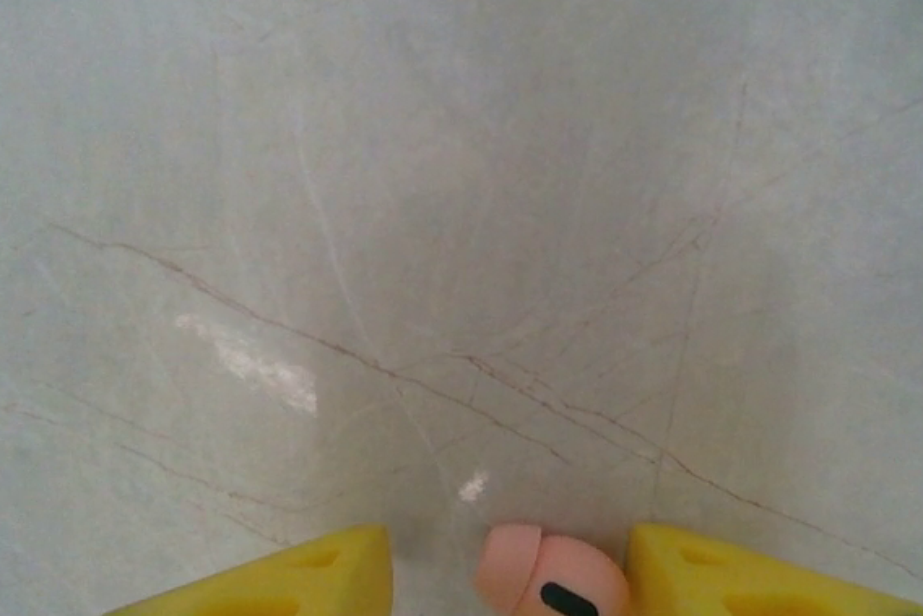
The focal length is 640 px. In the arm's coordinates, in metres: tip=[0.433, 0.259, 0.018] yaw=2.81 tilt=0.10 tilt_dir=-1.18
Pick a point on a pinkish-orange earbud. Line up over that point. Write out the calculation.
Pinkish-orange earbud: pixel (554, 585)
Where the gripper would land: (508, 556)
Gap right in the picture ~ 0.007 m
Gap up in the picture ~ 0.004 m
Picture right, in the arm's axes = (cos(yaw), sin(yaw)) = (cos(2.81), sin(2.81)) = (-0.946, 0.326)
Picture up, in the arm's axes = (-sin(yaw), cos(yaw)) = (-0.326, -0.946)
Move = gap right * picture right + gap up * picture up = 0.007 * (-0.946, 0.326) + 0.004 * (-0.326, -0.946) = (-0.008, -0.002) m
New position = tip + move = (0.433, 0.259) + (-0.008, -0.002) = (0.425, 0.257) m
Length of the move = sqrt((-0.008)**2 + (-0.002)**2) = 0.008 m
Lined up before moving (within 0.02 m)? 0.008 < 0.02, so yes
